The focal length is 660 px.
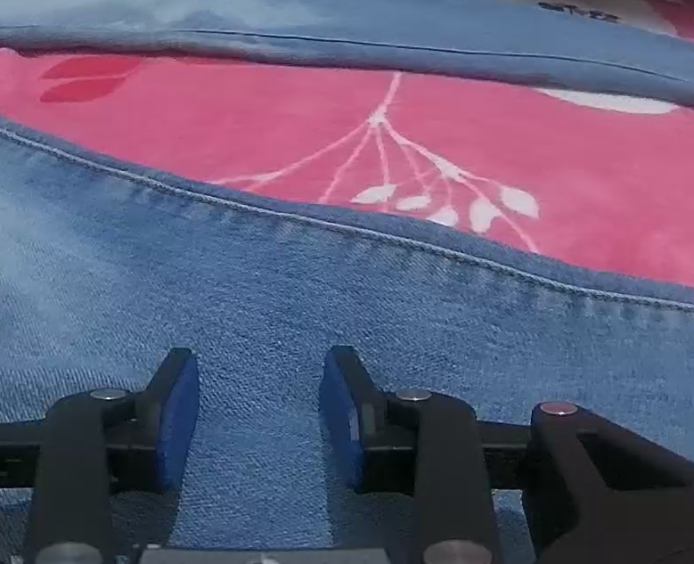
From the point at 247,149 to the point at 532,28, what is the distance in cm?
23.4

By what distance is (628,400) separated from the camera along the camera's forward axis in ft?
0.51

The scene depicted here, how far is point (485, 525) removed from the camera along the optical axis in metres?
0.07

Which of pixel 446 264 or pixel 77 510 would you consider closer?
pixel 77 510

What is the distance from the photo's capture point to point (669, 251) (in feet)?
0.69

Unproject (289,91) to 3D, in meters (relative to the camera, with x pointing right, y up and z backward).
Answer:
(-0.027, 0.091, -0.309)

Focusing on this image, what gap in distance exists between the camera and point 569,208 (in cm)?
23.1

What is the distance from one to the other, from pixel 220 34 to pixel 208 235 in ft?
0.66

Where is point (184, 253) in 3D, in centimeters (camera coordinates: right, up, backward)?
(-4.8, 0.8, -19.5)

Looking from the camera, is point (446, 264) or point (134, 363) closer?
point (134, 363)

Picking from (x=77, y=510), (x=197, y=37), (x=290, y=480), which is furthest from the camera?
(x=197, y=37)

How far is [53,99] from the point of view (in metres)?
0.29

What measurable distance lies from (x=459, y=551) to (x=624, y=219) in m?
0.19

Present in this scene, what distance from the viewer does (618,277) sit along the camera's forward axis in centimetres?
18.9

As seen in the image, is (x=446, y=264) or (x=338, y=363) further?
(x=446, y=264)

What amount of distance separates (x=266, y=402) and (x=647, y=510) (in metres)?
0.10

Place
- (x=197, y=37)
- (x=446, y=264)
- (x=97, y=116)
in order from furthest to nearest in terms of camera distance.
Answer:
(x=197, y=37)
(x=97, y=116)
(x=446, y=264)

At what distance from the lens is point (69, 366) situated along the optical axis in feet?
0.51

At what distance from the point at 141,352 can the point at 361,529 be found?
0.238 feet

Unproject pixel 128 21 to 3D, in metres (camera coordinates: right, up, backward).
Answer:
(-0.134, 0.160, -0.373)

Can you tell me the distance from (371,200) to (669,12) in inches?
15.43

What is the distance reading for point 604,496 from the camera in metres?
0.07

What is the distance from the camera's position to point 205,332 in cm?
17.0
